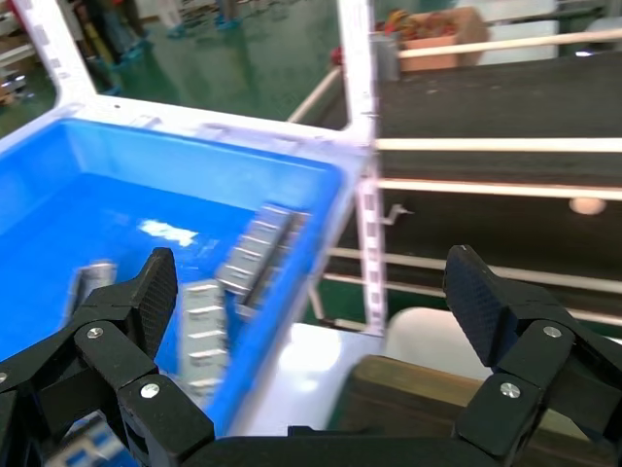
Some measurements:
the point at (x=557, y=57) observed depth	1406 millimeters
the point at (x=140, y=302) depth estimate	118 millimeters
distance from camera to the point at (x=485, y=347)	130 millimeters
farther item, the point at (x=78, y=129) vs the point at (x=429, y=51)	the point at (x=429, y=51)
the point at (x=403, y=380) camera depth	561 millimeters
